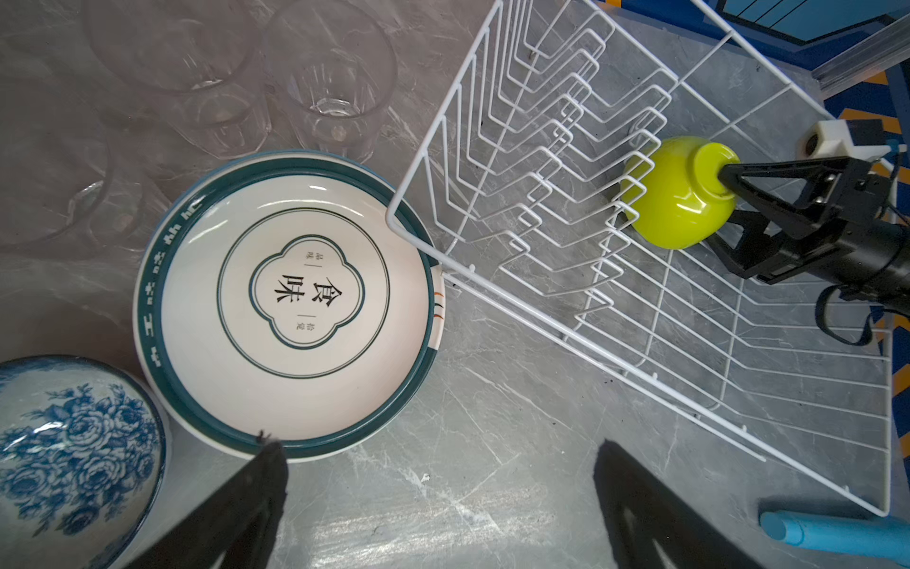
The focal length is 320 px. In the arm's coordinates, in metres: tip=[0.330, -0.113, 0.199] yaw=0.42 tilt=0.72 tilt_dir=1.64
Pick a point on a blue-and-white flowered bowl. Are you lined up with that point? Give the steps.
Blue-and-white flowered bowl: pixel (69, 444)
Where the gripper would land if it went straight down: (383, 395)
Offset right in the picture: about -0.193 m
Offset up in the picture: about -0.023 m
Picture right, in the arm's axes = (cos(yaw), sin(yaw)) = (cos(0.42), sin(0.42)) = (0.913, 0.408)
Picture up, in the arm's axes = (-sin(yaw), cos(yaw)) = (-0.408, 0.913)
Move = offset right * picture right + offset up * picture up = -0.193 * (0.913, 0.408) + (-0.023) * (-0.408, 0.913) = (-0.167, -0.100) m
New position = tip + move = (0.330, -0.113) + (-0.167, -0.100) = (0.163, -0.213) m
Distance to move = sqrt((-0.167)^2 + (-0.100)^2) = 0.195 m
Lined up (within 0.02 m)? 0.195 >= 0.02, so no
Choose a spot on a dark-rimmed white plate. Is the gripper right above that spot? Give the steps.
Dark-rimmed white plate: pixel (295, 295)
Where the gripper would land if it went straight down: (383, 395)
Offset right in the picture: about -0.064 m
Offset up in the picture: about 0.067 m
Picture right, in the arm's axes = (cos(yaw), sin(yaw)) = (cos(0.42), sin(0.42)) = (0.913, 0.408)
Picture up, in the arm's axes = (-sin(yaw), cos(yaw)) = (-0.408, 0.913)
Move = offset right * picture right + offset up * picture up = -0.064 * (0.913, 0.408) + 0.067 * (-0.408, 0.913) = (-0.086, 0.035) m
New position = tip + move = (0.330, -0.113) + (-0.086, 0.035) = (0.244, -0.078) m
Distance to move = sqrt((-0.086)^2 + 0.035^2) = 0.093 m
Lined up (within 0.02 m)? 0.093 >= 0.02, so no
